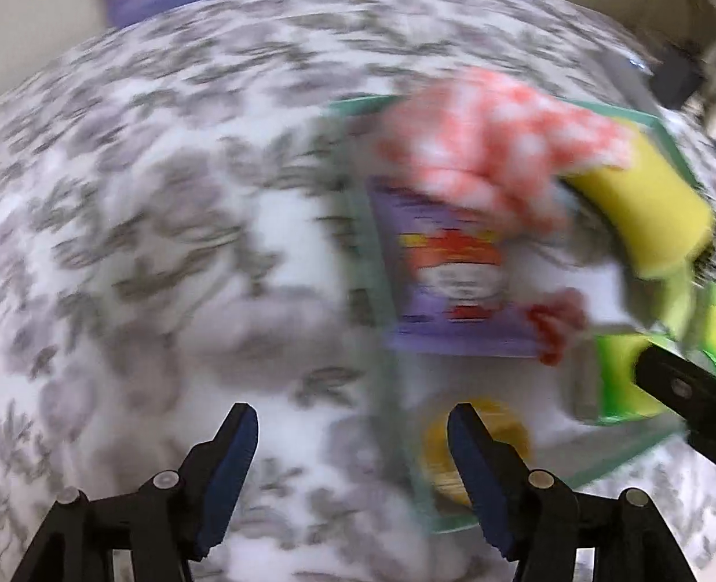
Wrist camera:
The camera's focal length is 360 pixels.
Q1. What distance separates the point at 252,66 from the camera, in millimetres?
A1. 251 mm

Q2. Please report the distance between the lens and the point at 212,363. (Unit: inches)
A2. 6.8 in

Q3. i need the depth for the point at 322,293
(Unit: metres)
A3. 0.185 m

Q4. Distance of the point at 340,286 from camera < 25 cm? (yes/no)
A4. Yes

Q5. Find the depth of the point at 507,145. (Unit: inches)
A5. 4.8 in

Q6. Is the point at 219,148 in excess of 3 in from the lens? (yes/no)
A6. Yes

